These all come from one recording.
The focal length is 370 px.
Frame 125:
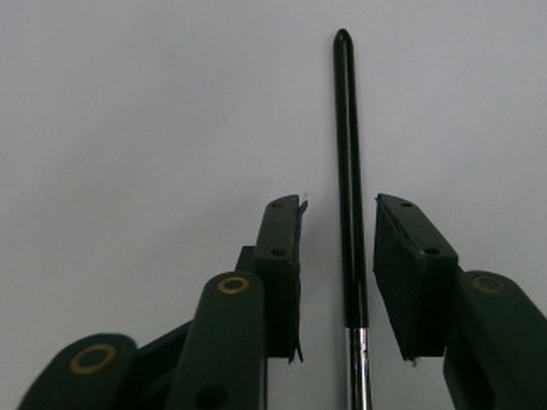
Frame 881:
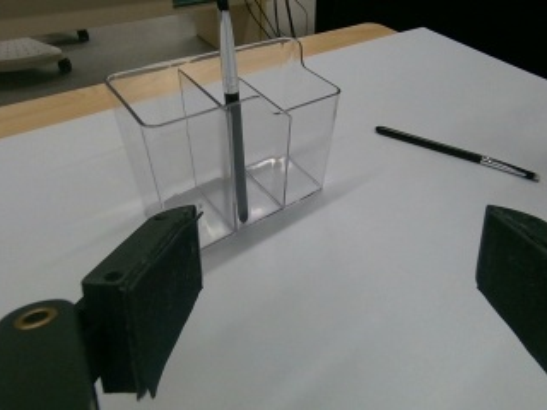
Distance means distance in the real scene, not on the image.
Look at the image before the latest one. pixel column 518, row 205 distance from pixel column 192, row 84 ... 12.0 cm
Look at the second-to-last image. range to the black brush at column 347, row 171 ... 12.2 cm
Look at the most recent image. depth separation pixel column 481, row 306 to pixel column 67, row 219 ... 4.2 cm
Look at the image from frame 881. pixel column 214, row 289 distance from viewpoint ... 22.9 cm
